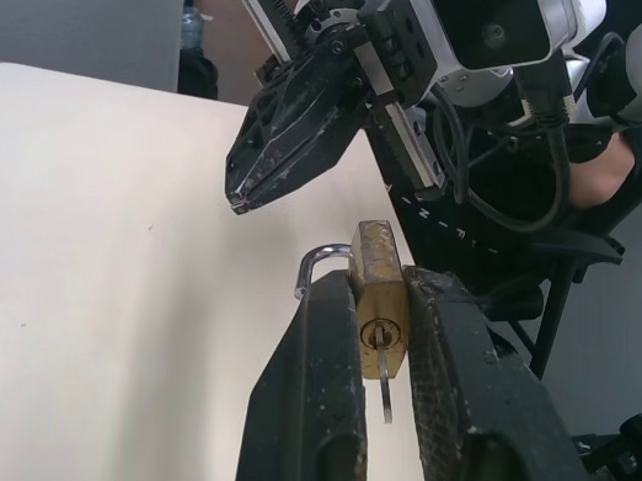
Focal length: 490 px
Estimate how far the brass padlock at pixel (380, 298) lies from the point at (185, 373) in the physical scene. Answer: 0.183 meters
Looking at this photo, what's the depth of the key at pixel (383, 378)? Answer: 0.096 meters
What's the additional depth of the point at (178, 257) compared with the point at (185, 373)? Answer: 0.067 meters
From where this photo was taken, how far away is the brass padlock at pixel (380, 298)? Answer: 0.093 meters
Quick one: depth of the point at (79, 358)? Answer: 0.240 meters
